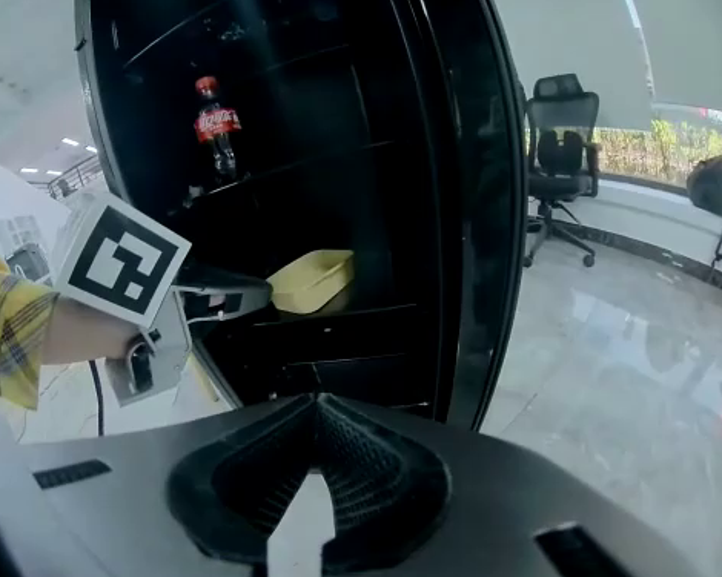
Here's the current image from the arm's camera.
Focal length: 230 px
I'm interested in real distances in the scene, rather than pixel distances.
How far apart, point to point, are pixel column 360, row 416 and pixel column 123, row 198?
0.310 m
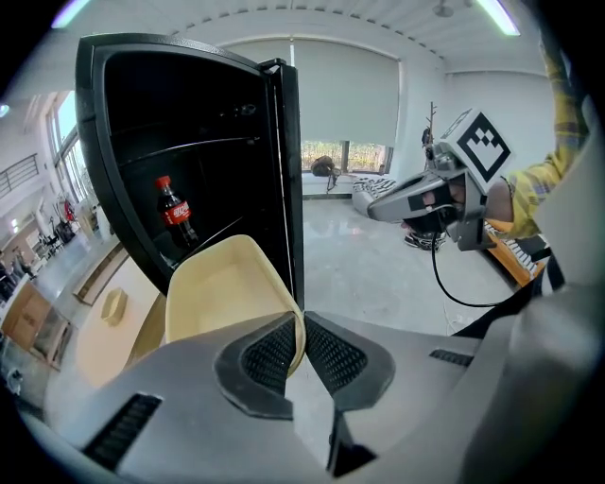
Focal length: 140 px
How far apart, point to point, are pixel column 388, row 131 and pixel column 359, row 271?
2.645 m
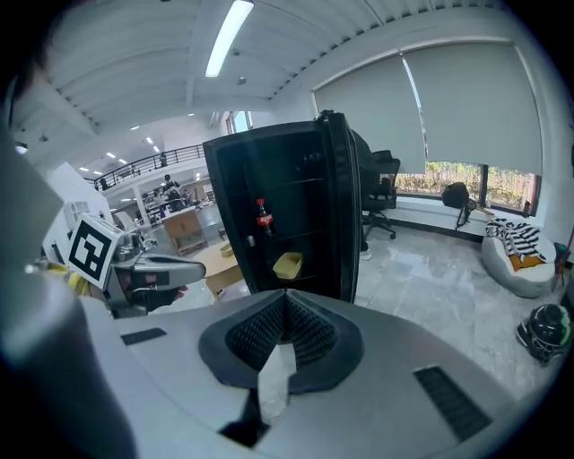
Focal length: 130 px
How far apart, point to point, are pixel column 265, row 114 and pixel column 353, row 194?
3.974 m
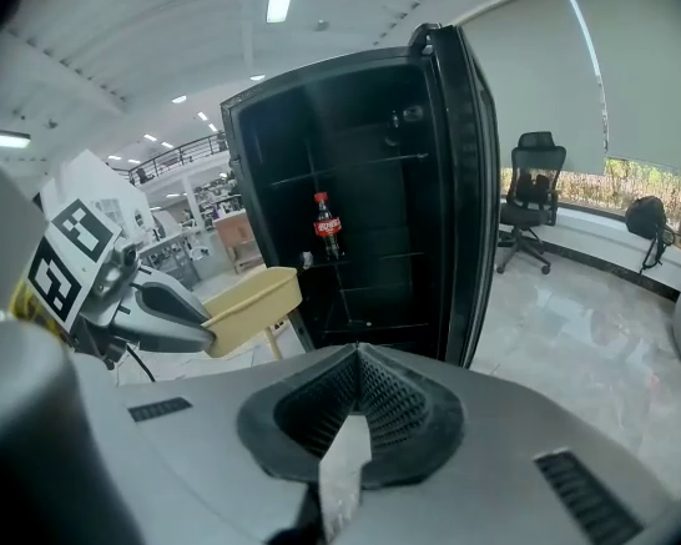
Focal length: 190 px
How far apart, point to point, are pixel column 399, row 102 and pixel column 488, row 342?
1.067 m
